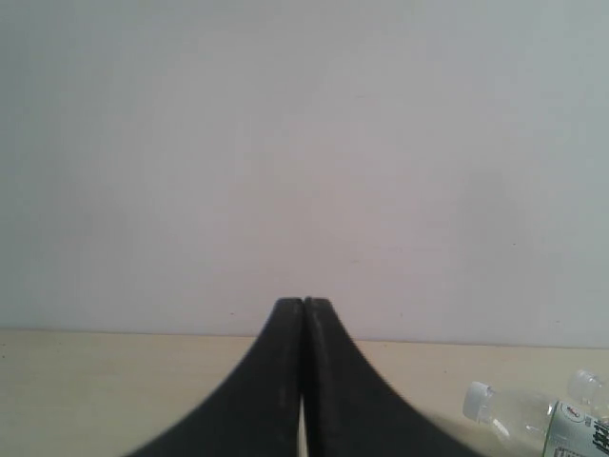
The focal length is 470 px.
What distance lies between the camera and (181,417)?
20.41 inches

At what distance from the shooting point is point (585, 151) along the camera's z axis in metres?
0.66

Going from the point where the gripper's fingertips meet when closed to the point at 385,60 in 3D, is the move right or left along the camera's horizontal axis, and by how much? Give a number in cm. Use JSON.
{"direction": "right", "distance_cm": 10.6}

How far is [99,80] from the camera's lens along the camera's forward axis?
600mm

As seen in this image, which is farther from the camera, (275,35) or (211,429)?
(275,35)

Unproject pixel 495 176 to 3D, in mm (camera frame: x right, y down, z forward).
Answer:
(271, -43, 665)

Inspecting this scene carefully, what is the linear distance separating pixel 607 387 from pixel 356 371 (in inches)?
23.96

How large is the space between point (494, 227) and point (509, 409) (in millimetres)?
246

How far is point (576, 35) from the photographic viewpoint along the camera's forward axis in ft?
2.02

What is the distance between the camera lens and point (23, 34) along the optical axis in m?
0.58

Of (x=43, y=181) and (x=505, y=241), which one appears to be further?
(x=505, y=241)

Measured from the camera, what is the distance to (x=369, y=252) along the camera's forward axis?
686mm

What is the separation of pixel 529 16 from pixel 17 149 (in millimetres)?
686

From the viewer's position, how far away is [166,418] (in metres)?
0.51

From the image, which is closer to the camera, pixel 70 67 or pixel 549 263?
pixel 70 67

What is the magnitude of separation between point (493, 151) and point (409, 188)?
0.12m

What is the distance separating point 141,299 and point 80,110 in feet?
0.90

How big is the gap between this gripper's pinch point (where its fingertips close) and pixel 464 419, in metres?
0.52

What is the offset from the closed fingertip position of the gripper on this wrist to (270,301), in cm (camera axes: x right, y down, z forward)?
(-4.9, 10.8, 57.6)

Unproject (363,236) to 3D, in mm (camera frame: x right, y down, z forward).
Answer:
(89, 43, 678)

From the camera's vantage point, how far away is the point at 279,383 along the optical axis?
0.08 meters

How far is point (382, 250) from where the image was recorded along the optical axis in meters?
0.69

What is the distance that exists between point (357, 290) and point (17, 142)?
0.51 metres

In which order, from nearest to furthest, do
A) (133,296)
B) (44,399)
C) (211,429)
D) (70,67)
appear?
(211,429), (44,399), (70,67), (133,296)

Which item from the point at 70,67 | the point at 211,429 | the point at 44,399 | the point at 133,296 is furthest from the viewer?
the point at 133,296

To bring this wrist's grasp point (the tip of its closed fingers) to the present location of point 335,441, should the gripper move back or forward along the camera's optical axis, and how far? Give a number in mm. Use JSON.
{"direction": "back", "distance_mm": 58}

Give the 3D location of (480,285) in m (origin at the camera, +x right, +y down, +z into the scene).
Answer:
(0.267, 0.118, 0.711)
